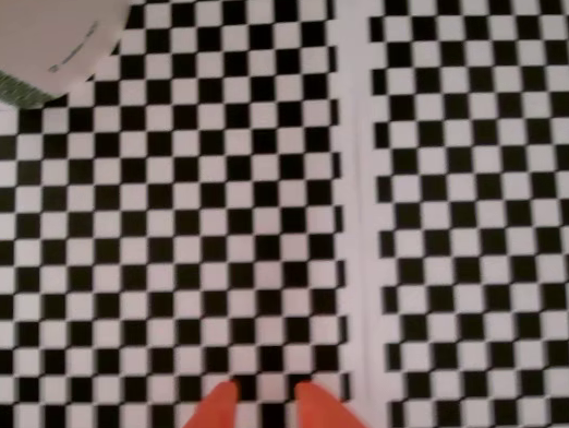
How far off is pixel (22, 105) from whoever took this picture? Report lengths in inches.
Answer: About 3.7 in.
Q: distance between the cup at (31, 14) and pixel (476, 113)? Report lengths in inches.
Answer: It's about 3.9 in.
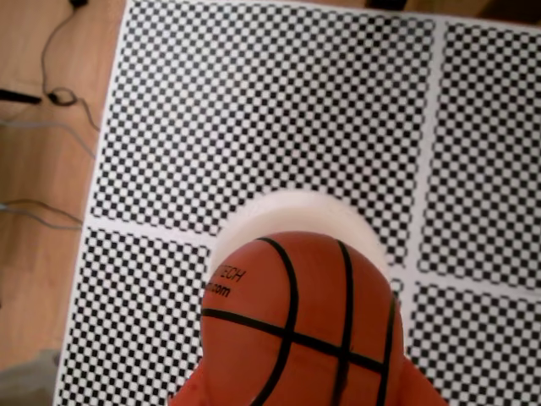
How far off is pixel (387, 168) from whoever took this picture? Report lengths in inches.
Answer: About 9.7 in.
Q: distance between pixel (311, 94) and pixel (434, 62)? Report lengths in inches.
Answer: It's about 4.1 in.
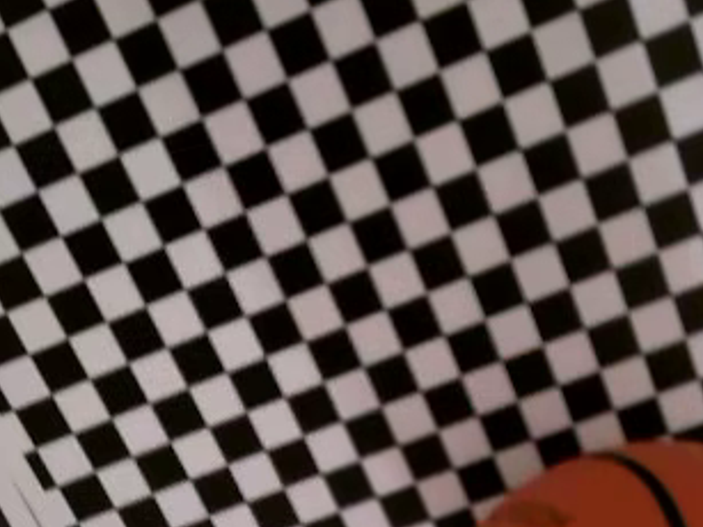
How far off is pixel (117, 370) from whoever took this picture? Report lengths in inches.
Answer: About 5.0 in.
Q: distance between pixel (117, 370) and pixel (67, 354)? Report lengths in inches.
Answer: It's about 0.3 in.
